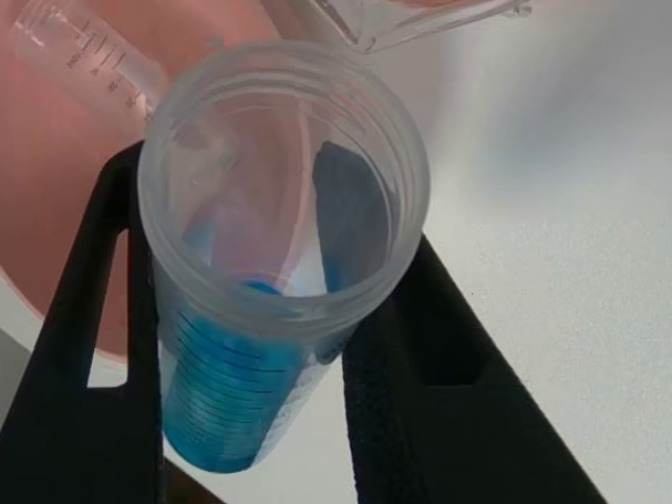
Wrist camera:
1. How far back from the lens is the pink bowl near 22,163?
267 millimetres
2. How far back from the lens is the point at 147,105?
243 millimetres
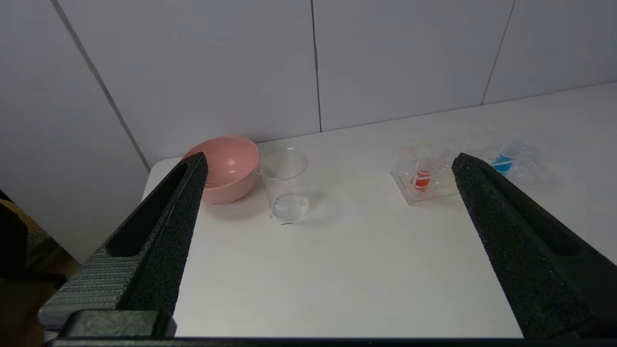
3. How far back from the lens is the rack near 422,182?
506 millimetres
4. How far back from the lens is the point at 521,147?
588 millimetres
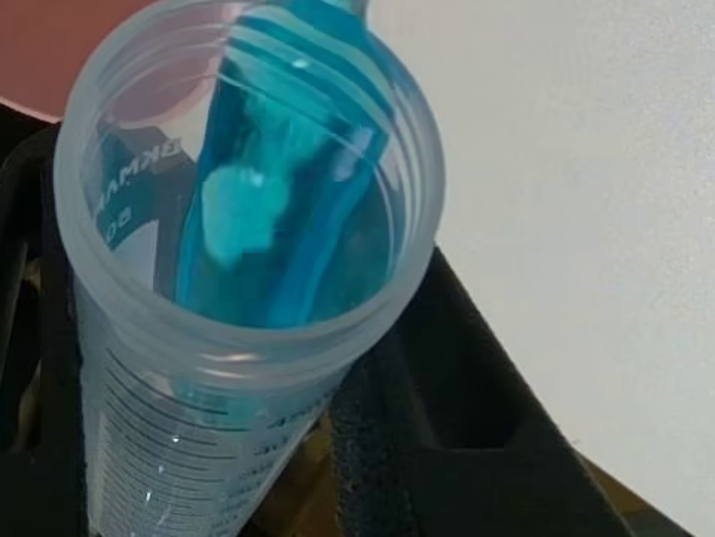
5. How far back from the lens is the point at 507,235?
323 millimetres
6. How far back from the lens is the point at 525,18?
252 millimetres
